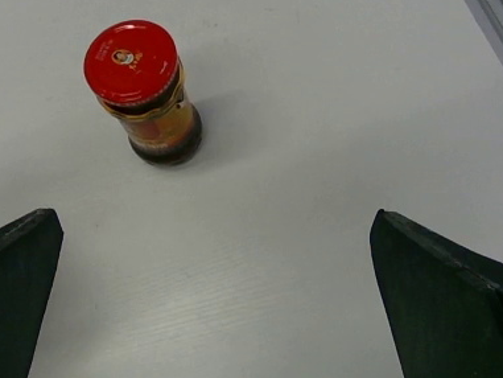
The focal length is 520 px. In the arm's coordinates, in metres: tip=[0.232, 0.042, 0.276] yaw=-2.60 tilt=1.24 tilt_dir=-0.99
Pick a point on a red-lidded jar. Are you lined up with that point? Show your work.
Red-lidded jar: pixel (132, 65)
Where the gripper would land if lowered straight down: (260, 310)
Gap right in the picture ~ -0.074 m
Gap up in the picture ~ 0.146 m
Picture right, in the arm's axes = (cos(yaw), sin(yaw)) = (cos(-2.60), sin(-2.60)) = (-0.857, -0.516)
Picture up, in the arm's axes = (-sin(yaw), cos(yaw)) = (0.516, -0.857)
Move = gap right * picture right + gap up * picture up = -0.074 * (-0.857, -0.516) + 0.146 * (0.516, -0.857) = (0.139, -0.087) m
Target = tip + move = (0.232, 0.042) + (0.139, -0.087) = (0.371, -0.045) m
Length of the move = sqrt(0.139**2 + (-0.087)**2) = 0.164 m
Lined up (within 0.02 m)? 0.164 >= 0.02, so no
